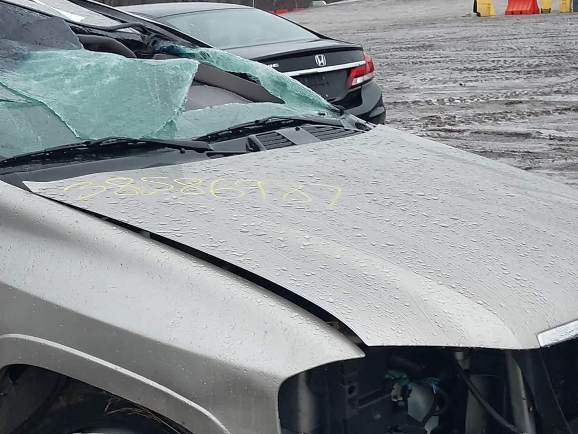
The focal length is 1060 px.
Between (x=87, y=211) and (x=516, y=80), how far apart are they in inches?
583

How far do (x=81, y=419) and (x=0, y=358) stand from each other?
277mm

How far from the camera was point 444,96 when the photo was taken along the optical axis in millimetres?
15184

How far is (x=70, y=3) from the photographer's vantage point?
13.6ft

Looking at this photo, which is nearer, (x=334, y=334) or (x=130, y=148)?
(x=334, y=334)

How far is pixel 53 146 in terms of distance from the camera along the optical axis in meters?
3.10

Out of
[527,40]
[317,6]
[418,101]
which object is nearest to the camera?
[418,101]

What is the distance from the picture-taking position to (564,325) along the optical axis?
256cm

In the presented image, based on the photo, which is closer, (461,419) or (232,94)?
(461,419)

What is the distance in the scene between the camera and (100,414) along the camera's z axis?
271 centimetres

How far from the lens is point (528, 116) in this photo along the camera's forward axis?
12.7 meters

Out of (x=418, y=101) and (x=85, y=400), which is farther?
(x=418, y=101)

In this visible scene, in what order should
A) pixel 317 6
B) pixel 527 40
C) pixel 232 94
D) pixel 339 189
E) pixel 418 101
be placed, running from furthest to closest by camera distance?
1. pixel 317 6
2. pixel 527 40
3. pixel 418 101
4. pixel 232 94
5. pixel 339 189

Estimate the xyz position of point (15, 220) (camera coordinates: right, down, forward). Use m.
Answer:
(-0.73, 0.01, 2.78)

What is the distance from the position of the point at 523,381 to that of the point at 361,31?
33270 millimetres

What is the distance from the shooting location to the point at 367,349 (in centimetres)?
245

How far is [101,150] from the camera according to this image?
3134 millimetres

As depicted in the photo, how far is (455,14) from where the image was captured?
1646 inches

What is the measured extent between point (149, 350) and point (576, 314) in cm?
102

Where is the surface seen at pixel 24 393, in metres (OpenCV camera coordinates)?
(-0.74, 0.49, 2.88)

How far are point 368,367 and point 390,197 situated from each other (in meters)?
0.62

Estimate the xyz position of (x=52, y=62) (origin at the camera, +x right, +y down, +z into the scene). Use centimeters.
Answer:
(-79, -52, 349)

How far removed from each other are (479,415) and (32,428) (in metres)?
1.20
